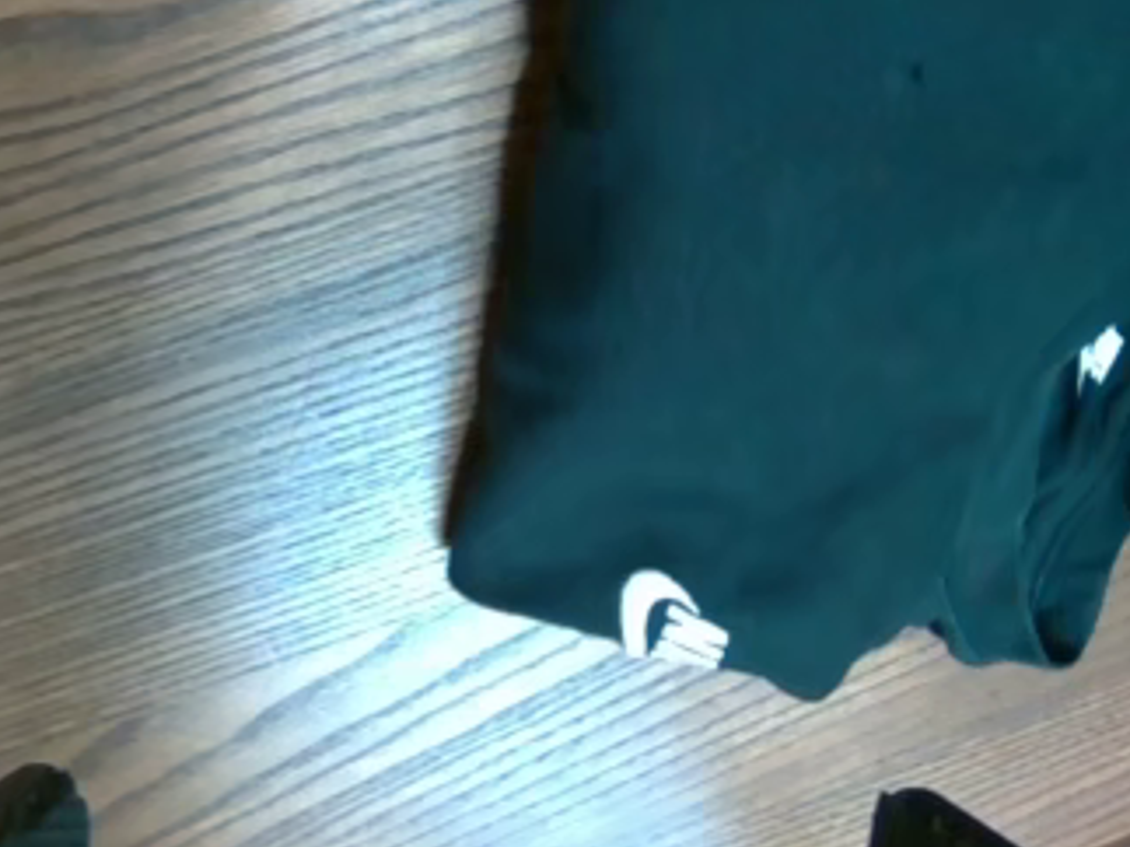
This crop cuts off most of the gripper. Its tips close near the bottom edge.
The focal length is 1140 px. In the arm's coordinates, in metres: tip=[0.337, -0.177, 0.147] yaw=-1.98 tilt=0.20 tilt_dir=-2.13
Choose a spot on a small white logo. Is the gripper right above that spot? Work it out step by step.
Small white logo: at (694, 638)
Where the gripper would land: (331, 239)
Gap right in the image: about 0.077 m
Gap up in the image: about -0.092 m
Image right, in the arm's axes = (cos(yaw), sin(yaw)) = (cos(-1.98), sin(-1.98)) = (-0.398, -0.917)
Image up, in the arm's axes = (-sin(yaw), cos(yaw)) = (0.917, -0.398)
Move = gap right * image right + gap up * image up = 0.077 * (-0.398, -0.917) + (-0.092) * (0.917, -0.398) = (-0.115, -0.034) m
Target = tip + move = (0.337, -0.177) + (-0.115, -0.034) = (0.222, -0.211) m
Distance to move = sqrt((-0.115)^2 + (-0.034)^2) = 0.120 m
Lined up (within 0.02 m)? 0.120 >= 0.02, so no
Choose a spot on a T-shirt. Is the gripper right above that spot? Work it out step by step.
T-shirt: at (988, 113)
Where the gripper would land: (331, 239)
Gap right in the image: about 0.126 m
Gap up in the image: about 0.026 m
Image right, in the arm's axes = (cos(yaw), sin(yaw)) = (cos(-1.98), sin(-1.98)) = (-0.398, -0.917)
Image up, in the arm's axes = (-sin(yaw), cos(yaw)) = (0.917, -0.398)
Move = gap right * image right + gap up * image up = 0.126 * (-0.398, -0.917) + 0.026 * (0.917, -0.398) = (-0.026, -0.126) m
Target = tip + move = (0.337, -0.177) + (-0.026, -0.126) = (0.311, -0.303) m
Distance to move = sqrt((-0.026)^2 + (-0.126)^2) = 0.129 m
Lined up (within 0.02 m)? 0.129 >= 0.02, so no
